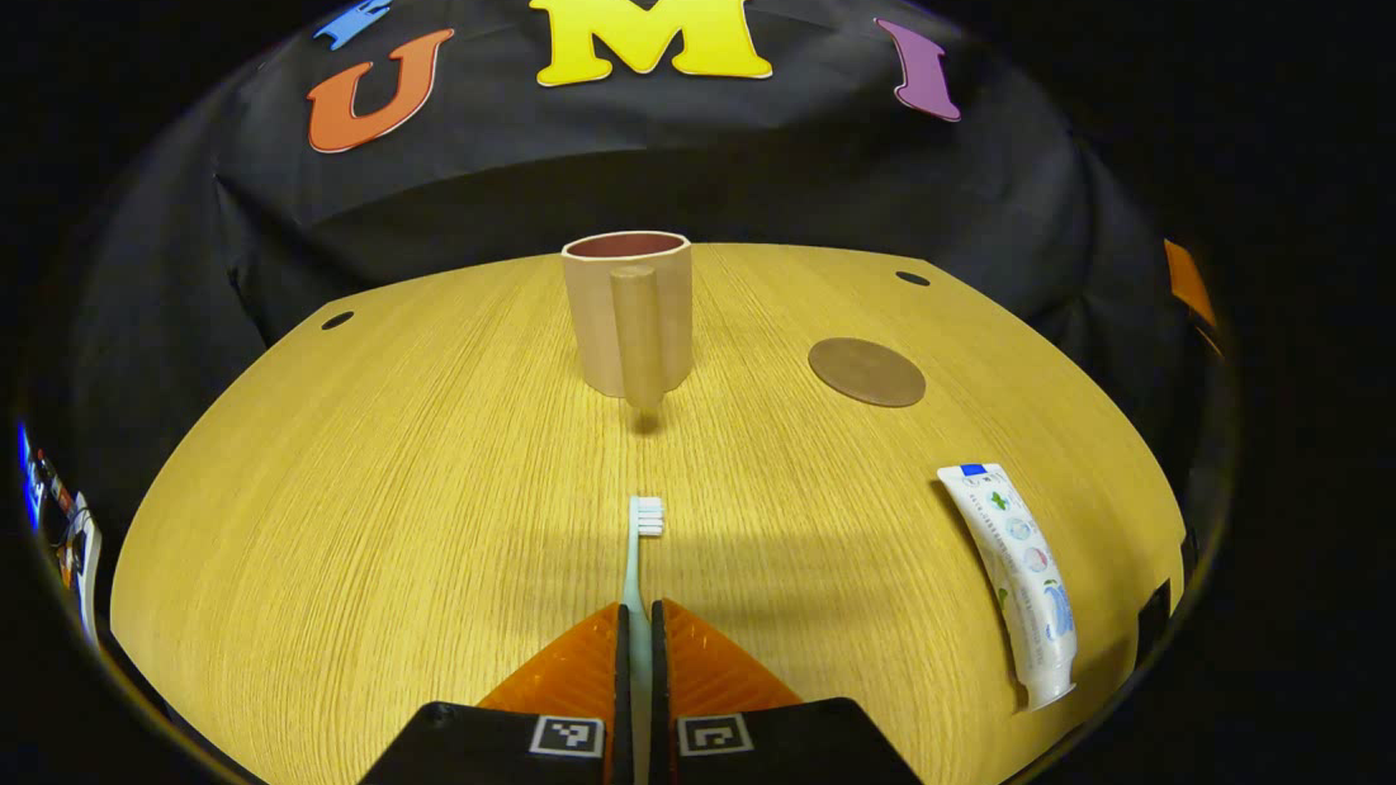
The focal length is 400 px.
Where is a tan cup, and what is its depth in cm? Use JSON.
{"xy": [649, 255], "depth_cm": 18.7}
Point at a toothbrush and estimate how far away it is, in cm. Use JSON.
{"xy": [643, 505], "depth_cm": 18.4}
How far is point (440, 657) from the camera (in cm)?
13.3
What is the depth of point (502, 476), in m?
0.207
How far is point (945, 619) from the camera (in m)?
0.126
